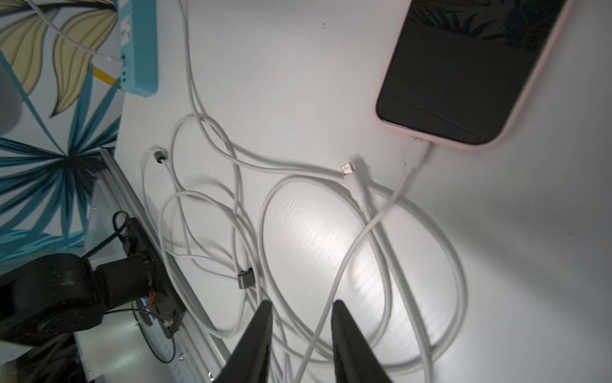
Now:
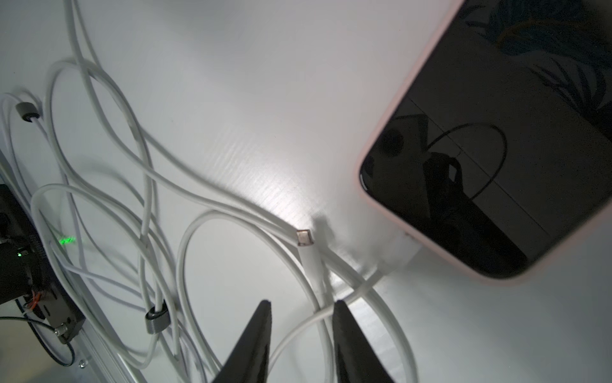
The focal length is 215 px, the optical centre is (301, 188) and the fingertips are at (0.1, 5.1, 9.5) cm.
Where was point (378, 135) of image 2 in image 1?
[384, 79]
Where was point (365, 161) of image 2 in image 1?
[376, 101]
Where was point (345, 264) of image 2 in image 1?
[382, 186]
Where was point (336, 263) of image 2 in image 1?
[375, 186]
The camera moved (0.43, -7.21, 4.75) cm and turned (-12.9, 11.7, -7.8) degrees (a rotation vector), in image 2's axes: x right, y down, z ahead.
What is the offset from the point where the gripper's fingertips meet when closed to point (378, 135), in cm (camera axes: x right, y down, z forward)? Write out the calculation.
Match in image 1: (384, 79)
Lens distortion: small, but non-square pixels can throw off triangulation
Depth by eye ≈ 9.3 cm
Right of the camera ≈ 3.3 cm
Down from the camera ≈ -2.1 cm
Offset = (right, down, depth) - fingertips = (3.3, -2.1, 9.3) - (0.1, 5.1, 9.5) = (3.2, -7.2, -0.2) cm
Between the fingers? no
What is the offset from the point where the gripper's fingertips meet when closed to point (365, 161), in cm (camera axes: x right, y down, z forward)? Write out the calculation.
Match in image 1: (376, 101)
Lens distortion: small, but non-square pixels can throw off triangulation
Depth by eye ≈ 9.6 cm
Right of the camera = (x - centre x) × depth / focal length = (365 - 301) × 9.6 / 215 = 2.9 cm
Down from the camera = (y - centre y) × depth / focal length = (161 - 188) × 9.6 / 215 = -1.2 cm
Offset = (right, down, depth) - fingertips = (2.9, -1.2, 9.6) - (0.1, 5.1, 9.5) = (2.8, -6.3, 0.1) cm
Between the fingers? no
